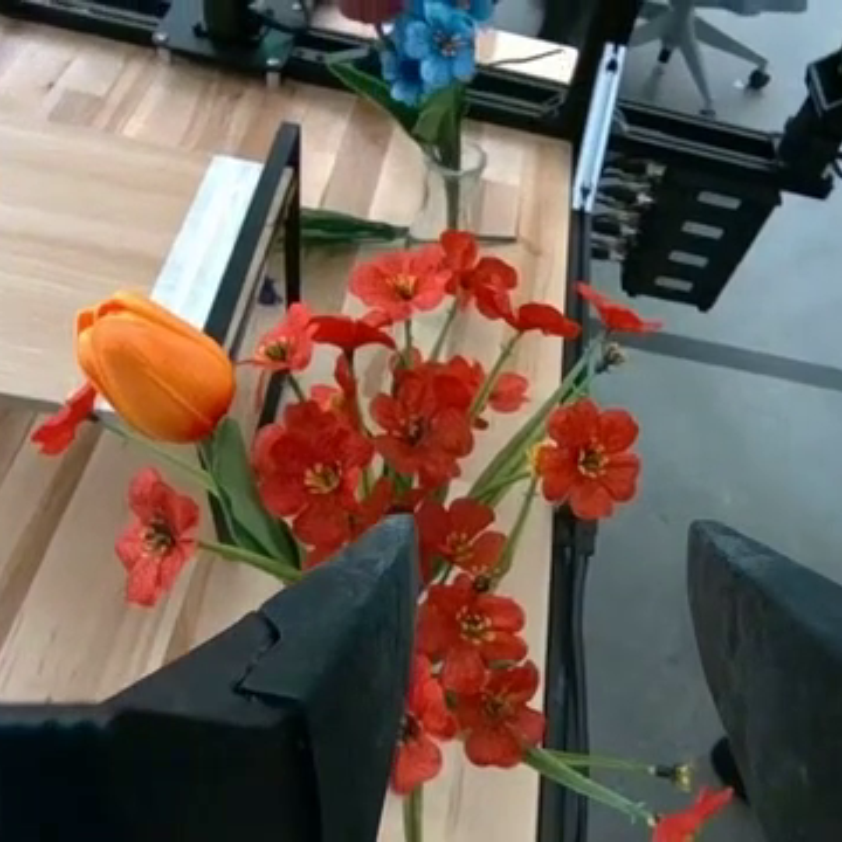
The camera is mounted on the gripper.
lateral offset of the orange tulip near <157, 370> from the gripper fingers, in metres? No need to be exact. Number only. Use signs: + is right.
Answer: -0.10
I want to know how far the orange tulip near <157, 370> is from the camera. Answer in metres. No need to be exact. Number only.
Answer: 0.19
